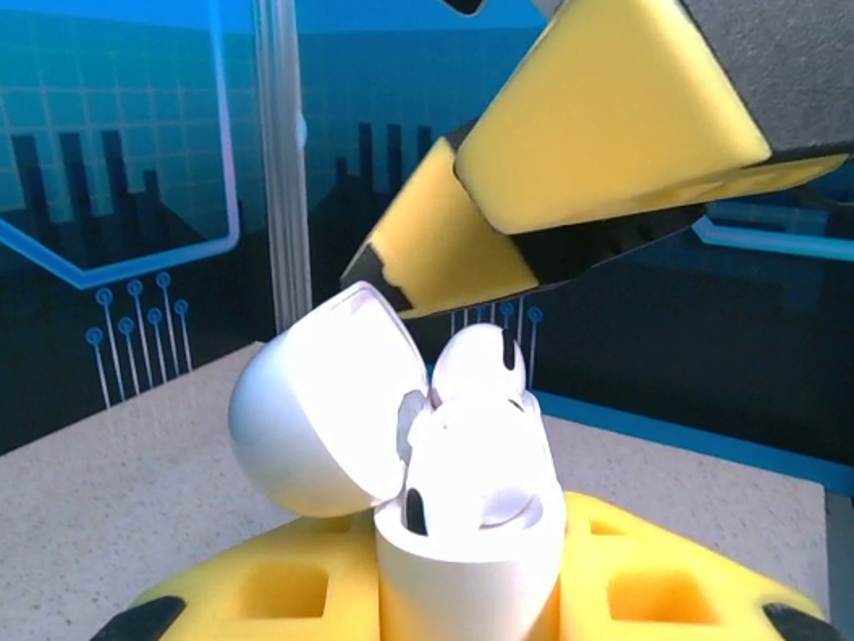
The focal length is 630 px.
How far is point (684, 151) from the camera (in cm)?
8.3
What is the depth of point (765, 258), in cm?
60.9
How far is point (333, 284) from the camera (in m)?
0.881
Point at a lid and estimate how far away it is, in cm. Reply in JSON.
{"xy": [317, 399], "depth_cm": 6.3}
